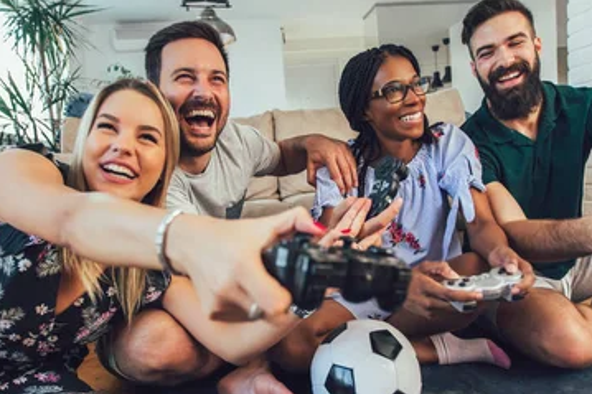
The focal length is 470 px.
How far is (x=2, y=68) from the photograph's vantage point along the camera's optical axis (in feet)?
12.7

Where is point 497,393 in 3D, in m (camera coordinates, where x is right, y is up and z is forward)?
(0.51, -0.50, 1.18)

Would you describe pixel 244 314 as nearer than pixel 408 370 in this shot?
Yes

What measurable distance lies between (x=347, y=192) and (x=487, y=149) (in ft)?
1.79

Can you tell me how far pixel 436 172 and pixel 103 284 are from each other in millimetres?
982

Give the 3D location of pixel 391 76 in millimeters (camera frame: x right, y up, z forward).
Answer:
(281, 351, 1412)

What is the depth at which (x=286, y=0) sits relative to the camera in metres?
5.78

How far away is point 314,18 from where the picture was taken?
6.59m

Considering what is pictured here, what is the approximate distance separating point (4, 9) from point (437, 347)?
3.17 metres

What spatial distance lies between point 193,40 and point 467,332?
128 cm

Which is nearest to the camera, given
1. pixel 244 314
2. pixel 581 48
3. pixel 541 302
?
pixel 244 314

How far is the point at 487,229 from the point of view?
52.1 inches

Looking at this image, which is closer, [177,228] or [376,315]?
[177,228]

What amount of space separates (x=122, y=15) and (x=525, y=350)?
19.4 ft

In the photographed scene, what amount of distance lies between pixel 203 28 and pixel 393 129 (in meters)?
0.66

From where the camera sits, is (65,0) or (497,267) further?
(65,0)

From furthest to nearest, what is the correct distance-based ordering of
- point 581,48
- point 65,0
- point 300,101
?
point 300,101
point 65,0
point 581,48

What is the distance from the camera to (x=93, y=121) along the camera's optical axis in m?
0.98

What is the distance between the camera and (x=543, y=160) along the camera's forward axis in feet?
4.99

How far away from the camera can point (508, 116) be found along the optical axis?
157 centimetres

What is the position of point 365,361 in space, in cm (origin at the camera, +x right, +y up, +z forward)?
(15, -36, 101)

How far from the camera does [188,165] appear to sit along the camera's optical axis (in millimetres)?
1439

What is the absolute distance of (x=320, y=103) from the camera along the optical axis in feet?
28.8
